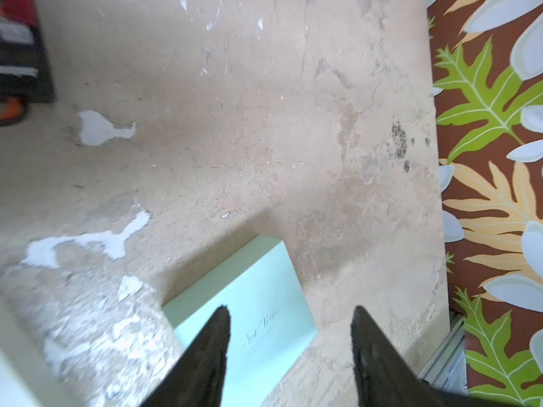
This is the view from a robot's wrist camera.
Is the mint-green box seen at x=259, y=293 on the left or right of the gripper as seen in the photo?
left
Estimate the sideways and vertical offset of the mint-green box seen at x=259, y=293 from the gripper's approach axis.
2.5 cm to the left / 6.7 cm down
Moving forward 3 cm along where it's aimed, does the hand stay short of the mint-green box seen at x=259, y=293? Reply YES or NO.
YES
